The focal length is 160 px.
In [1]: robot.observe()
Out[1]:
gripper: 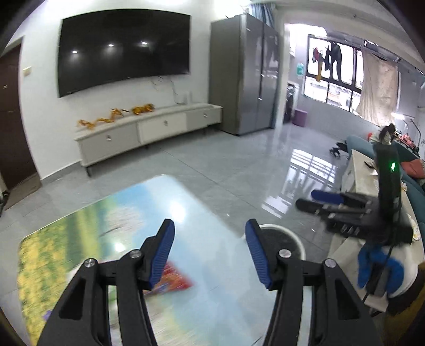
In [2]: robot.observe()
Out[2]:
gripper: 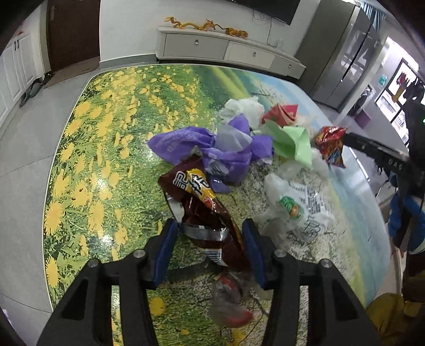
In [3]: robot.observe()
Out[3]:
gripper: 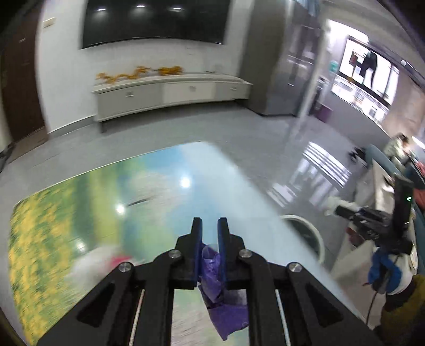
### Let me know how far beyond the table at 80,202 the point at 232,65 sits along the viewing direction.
1.58 m

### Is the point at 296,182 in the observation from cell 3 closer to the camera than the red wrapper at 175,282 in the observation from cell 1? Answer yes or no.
no

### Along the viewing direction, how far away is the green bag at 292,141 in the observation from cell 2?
0.15 m

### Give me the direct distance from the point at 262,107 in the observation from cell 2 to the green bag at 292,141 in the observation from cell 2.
0.09 m

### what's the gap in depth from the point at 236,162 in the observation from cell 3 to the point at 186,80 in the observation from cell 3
0.20 m

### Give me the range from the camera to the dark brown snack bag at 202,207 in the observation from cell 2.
0.12 m

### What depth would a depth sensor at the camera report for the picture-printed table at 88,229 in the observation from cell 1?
0.30 m

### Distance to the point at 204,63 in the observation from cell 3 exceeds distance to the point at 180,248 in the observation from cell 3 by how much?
1.51 m

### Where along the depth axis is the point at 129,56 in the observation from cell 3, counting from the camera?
1.08 m

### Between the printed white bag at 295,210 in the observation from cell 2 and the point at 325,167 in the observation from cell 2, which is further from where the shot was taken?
the point at 325,167 in the observation from cell 2

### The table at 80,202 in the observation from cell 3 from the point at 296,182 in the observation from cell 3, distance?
1.30 m

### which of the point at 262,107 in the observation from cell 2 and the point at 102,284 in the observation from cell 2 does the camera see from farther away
the point at 262,107 in the observation from cell 2

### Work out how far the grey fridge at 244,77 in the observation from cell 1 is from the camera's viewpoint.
1.71 m

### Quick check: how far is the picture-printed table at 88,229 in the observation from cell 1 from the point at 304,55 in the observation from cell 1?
4.53 m

